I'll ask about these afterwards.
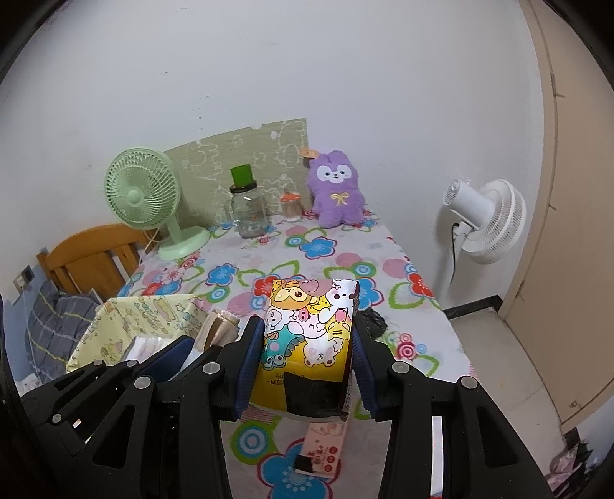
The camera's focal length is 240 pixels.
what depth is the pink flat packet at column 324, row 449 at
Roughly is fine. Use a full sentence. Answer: The photo places the pink flat packet at column 324, row 449 at a depth of 19 centimeters.
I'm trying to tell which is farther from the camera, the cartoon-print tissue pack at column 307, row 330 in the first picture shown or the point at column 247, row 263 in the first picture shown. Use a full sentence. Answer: Of the two, the cartoon-print tissue pack at column 307, row 330 in the first picture shown and the point at column 247, row 263 in the first picture shown, the farther is the point at column 247, row 263 in the first picture shown.
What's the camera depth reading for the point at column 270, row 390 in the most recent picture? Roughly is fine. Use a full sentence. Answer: The distance between the camera and the point at column 270, row 390 in the most recent picture comes out to 10 centimeters.
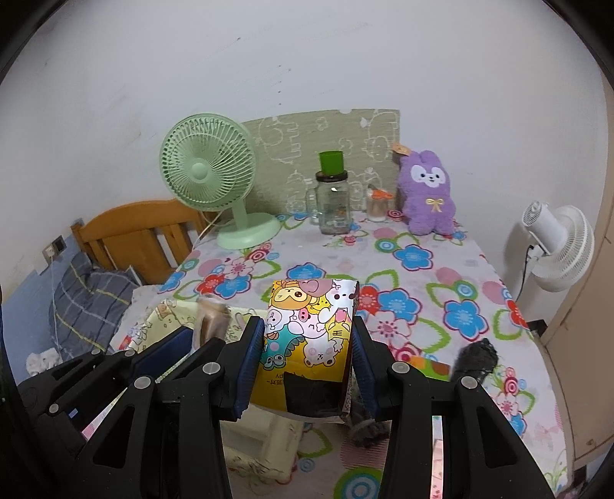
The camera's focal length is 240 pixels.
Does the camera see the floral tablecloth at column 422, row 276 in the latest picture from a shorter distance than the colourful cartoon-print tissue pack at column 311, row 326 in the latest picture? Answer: no
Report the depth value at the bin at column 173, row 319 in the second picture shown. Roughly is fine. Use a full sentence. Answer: From the lens, the bin at column 173, row 319 in the second picture shown is about 28 centimeters away.
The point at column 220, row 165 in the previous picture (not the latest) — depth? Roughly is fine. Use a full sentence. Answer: The point at column 220, row 165 in the previous picture (not the latest) appears at a camera distance of 64 centimeters.
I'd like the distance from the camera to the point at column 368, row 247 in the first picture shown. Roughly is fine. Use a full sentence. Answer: The z-distance from the camera to the point at column 368, row 247 in the first picture shown is 51 centimeters.
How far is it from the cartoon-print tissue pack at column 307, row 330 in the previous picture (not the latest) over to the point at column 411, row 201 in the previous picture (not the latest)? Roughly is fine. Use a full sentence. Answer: The distance from the cartoon-print tissue pack at column 307, row 330 in the previous picture (not the latest) to the point at column 411, row 201 in the previous picture (not the latest) is 76 centimeters.
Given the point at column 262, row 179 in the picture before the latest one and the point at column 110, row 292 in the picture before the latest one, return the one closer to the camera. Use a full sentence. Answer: Between the point at column 262, row 179 in the picture before the latest one and the point at column 110, row 292 in the picture before the latest one, the one more in the foreground is the point at column 262, row 179 in the picture before the latest one.
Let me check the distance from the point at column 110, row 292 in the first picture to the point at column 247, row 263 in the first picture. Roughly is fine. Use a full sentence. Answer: The Euclidean distance from the point at column 110, row 292 in the first picture to the point at column 247, row 263 in the first picture measures 86 centimeters.
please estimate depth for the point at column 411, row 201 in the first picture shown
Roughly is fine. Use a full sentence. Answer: The point at column 411, row 201 in the first picture shown sits 74 centimeters from the camera.
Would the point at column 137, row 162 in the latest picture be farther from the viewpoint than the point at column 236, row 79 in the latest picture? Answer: yes
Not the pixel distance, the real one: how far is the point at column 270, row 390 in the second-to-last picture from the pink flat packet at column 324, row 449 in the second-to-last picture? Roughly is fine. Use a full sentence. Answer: The estimated distance from the pink flat packet at column 324, row 449 in the second-to-last picture to the point at column 270, row 390 in the second-to-last picture is 16 centimeters.
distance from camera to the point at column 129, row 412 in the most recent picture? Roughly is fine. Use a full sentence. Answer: Looking through the camera, the point at column 129, row 412 in the most recent picture is about 5 centimeters away.
